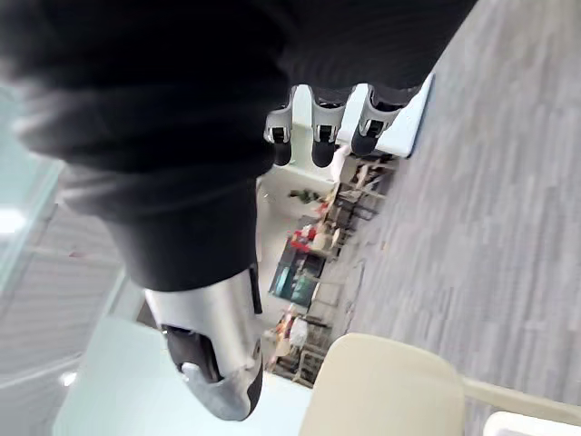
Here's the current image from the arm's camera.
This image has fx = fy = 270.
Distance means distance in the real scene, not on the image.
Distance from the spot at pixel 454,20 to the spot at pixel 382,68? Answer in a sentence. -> A straight line from the spot at pixel 382,68 to the spot at pixel 454,20 would be 1.8 cm long.
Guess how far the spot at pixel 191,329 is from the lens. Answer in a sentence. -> The range from the camera to the spot at pixel 191,329 is 8.6 cm.
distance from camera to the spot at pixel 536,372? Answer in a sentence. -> The range from the camera to the spot at pixel 536,372 is 87.5 cm.
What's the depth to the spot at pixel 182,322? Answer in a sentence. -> Along the camera's viewing axis, the spot at pixel 182,322 is 8.4 cm out.
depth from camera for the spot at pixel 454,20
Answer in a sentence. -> The spot at pixel 454,20 is at a depth of 6.4 cm.
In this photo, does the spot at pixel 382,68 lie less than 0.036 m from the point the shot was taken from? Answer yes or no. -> no
